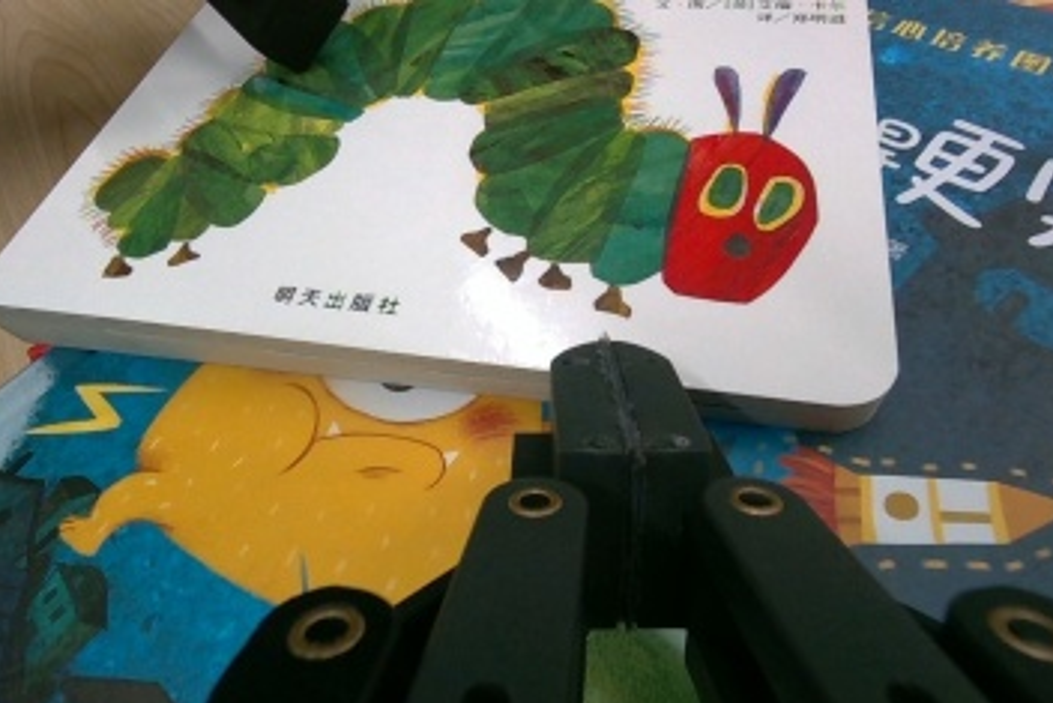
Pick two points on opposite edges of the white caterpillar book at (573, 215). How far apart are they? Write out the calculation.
Real span: about 16.5 cm
Endpoints: (34, 215), (883, 215)
Span in pixels = 883 - 34 = 849 px
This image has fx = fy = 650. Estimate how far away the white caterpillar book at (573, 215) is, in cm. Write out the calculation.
Depth = focal length * real span / span in pixels = 650 * 16.5 / 849 = 12.6 cm
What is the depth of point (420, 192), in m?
0.12
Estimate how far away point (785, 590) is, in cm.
5.6
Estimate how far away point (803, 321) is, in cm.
9.5
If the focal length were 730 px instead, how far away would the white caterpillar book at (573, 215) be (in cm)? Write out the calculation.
Depth = focal length * real span / span in pixels = 730 * 16.5 / 849 = 14.2 cm
